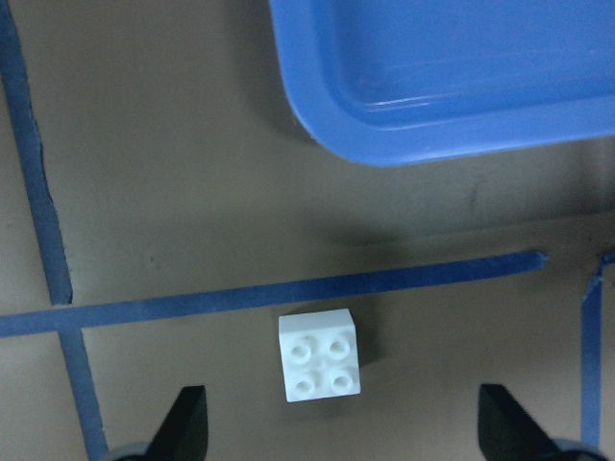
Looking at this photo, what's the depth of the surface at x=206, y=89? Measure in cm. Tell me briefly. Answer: Roughly 18.3 centimetres.
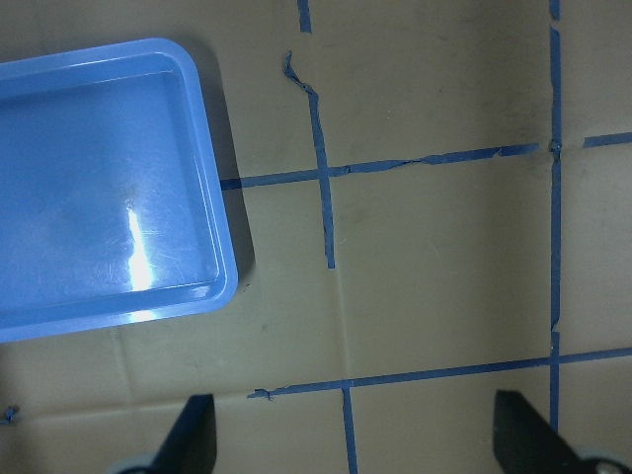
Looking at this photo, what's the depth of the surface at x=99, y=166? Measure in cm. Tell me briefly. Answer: Roughly 46.4 centimetres.
